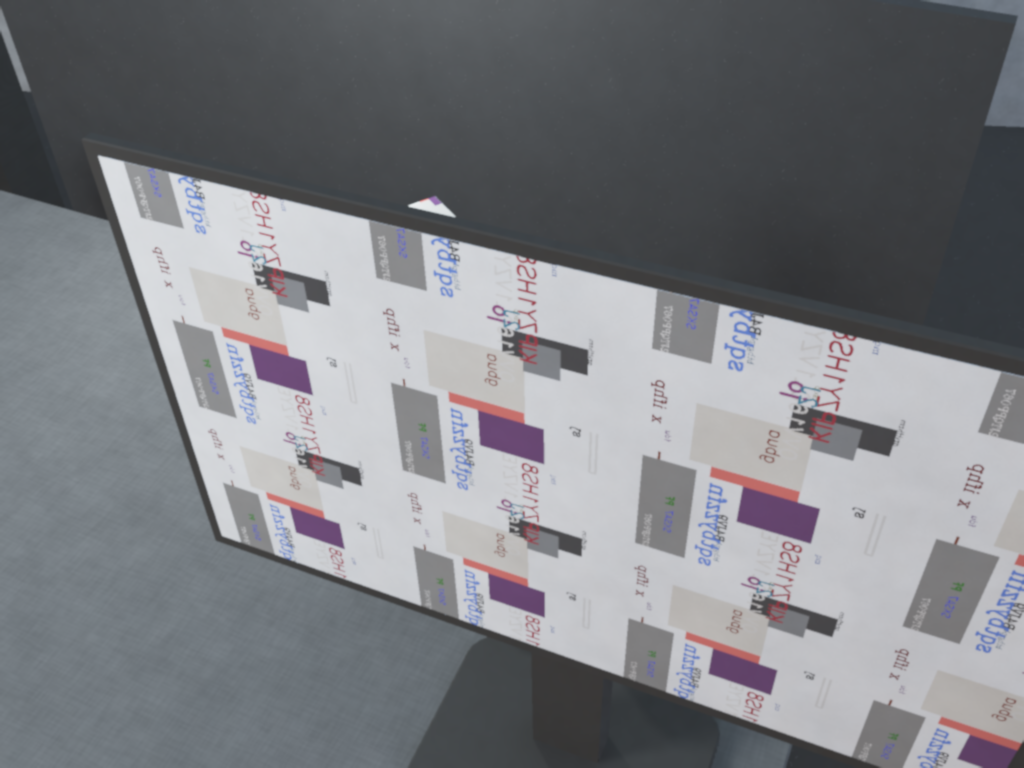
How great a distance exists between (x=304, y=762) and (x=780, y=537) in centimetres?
47.6

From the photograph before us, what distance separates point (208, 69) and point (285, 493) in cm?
108.0

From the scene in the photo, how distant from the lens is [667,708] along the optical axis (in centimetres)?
89.6

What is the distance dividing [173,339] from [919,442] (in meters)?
0.448

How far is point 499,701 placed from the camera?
904mm

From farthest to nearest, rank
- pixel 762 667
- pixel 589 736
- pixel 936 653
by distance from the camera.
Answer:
pixel 589 736, pixel 762 667, pixel 936 653

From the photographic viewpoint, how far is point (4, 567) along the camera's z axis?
102.7 cm

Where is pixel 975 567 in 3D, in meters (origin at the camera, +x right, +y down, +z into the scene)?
(0.231, 0.092, 0.550)

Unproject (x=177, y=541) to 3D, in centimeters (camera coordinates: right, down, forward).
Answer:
(-31.7, 14.9, 104.5)

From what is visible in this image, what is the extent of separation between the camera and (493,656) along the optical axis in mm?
935

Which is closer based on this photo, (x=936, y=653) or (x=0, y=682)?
(x=936, y=653)

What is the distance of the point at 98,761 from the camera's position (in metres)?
0.885

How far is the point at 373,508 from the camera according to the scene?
2.407 feet

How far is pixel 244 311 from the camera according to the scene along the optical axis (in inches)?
25.59

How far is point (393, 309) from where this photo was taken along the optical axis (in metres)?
0.597

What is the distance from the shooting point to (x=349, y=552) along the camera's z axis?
2.570 ft

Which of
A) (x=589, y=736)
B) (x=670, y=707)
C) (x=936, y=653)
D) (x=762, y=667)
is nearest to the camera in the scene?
(x=936, y=653)

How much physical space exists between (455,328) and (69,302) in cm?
87.8

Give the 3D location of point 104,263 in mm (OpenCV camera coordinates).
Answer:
(-504, -149, 1363)

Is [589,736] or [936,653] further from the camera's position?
[589,736]

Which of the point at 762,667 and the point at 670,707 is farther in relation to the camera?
the point at 670,707

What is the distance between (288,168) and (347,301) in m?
1.172

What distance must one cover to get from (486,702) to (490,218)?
0.862m
